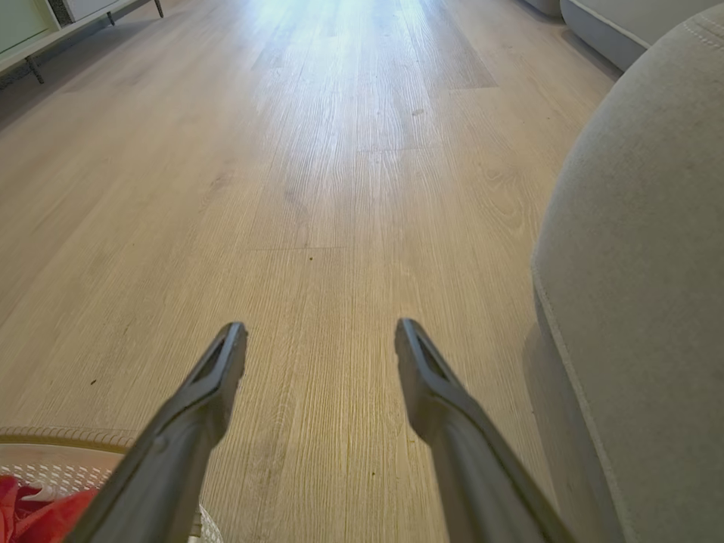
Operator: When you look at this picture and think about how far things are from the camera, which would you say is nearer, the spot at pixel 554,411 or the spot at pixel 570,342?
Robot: spot at pixel 570,342
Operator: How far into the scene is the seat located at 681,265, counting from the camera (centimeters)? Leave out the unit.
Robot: 21.5
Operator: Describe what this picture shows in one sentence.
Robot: Two dark gripper fingers reach out over a light wood floor, with grey upholstered furniture on the right, part of a basket holding something red at the lower left, and a low cabinet on thin legs at the upper left.
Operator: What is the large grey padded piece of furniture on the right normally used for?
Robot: sitting on
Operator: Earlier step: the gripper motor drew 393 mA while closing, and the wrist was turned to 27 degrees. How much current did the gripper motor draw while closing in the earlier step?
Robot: The gripper motor drew 393 mA.
